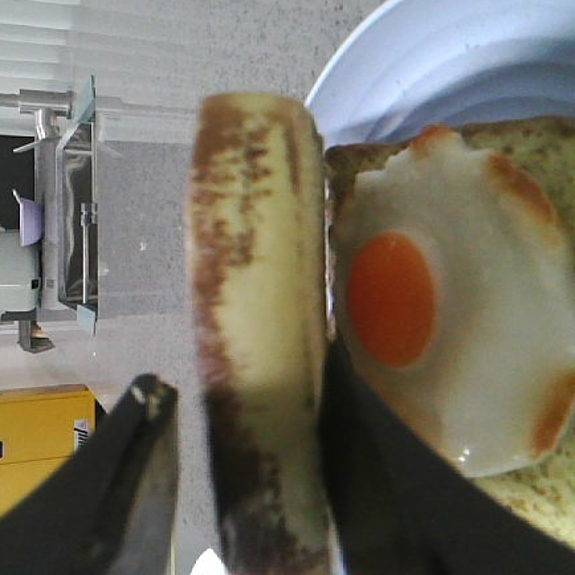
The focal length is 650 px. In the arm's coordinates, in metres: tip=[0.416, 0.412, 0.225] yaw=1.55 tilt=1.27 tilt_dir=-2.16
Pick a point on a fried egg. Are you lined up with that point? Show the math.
Fried egg: pixel (460, 325)
Spot straight below the gripper: (552, 406)
Error right in the image ≈ -0.022 m
Error up in the image ≈ 0.019 m
Image right, in the arm's axes = (cos(yaw), sin(yaw)) = (cos(1.55), sin(1.55)) = (0.021, 1.000)
Image up, in the arm's axes = (-sin(yaw), cos(yaw)) = (-1.000, 0.021)
Move = error right × image right + error up × image up = -0.022 × (0.021, 1.000) + 0.019 × (-1.000, 0.021) = (-0.019, -0.022) m
New position = tip + move = (0.416, 0.412) + (-0.019, -0.022) = (0.397, 0.390) m
Length of the move = √((-0.019)² + (-0.022)²) = 0.029 m
Lined up (within 0.02 m)? 0.029 ≥ 0.02, so no
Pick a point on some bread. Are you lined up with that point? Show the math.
Bread: pixel (257, 325)
Spot straight below the gripper: (552, 406)
Error right in the image ≈ 0.018 m (measured parallel to the ground, though from here the point appears left of the landing spot)
Error up in the image ≈ 0.016 m
Image right, in the arm's axes = (cos(yaw), sin(yaw)) = (cos(1.55), sin(1.55)) = (0.021, 1.000)
Image up, in the arm's axes = (-sin(yaw), cos(yaw)) = (-1.000, 0.021)
Move = error right × image right + error up × image up = 0.018 × (0.021, 1.000) + 0.016 × (-1.000, 0.021) = (-0.016, 0.018) m
New position = tip + move = (0.416, 0.412) + (-0.016, 0.018) = (0.400, 0.430) m
Length of the move = √((-0.016)² + 0.018²) = 0.024 m
Lined up (within 0.02 m)? 0.024 ≥ 0.02, so no
